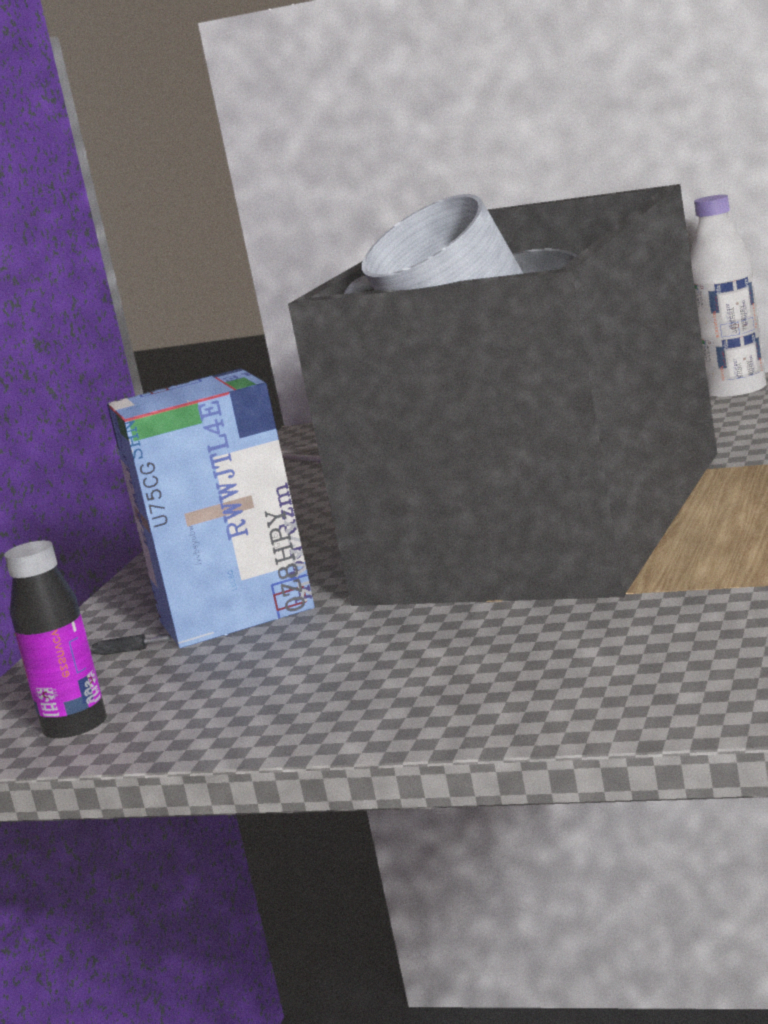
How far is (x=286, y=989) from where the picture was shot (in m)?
2.094

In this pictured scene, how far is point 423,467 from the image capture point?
1163 mm

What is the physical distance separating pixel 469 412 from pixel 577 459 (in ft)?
0.255

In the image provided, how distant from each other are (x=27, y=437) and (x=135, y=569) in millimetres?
264

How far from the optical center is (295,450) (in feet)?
5.402

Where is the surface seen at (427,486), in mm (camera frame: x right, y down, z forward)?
(29, -17, 1167)

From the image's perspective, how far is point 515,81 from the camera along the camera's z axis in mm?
1614

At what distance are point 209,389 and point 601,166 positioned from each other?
58.4 cm

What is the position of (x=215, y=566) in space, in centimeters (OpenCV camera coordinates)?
(-11.7, 3.8, 120.2)

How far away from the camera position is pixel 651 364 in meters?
1.232

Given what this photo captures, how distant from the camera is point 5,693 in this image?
118.9cm

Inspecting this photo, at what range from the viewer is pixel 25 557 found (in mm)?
1064

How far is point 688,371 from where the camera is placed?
1.327 metres

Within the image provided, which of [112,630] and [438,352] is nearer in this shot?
[438,352]

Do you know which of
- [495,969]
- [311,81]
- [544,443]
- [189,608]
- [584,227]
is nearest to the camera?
[544,443]

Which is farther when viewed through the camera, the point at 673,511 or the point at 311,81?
the point at 311,81

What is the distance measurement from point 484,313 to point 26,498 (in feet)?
2.070
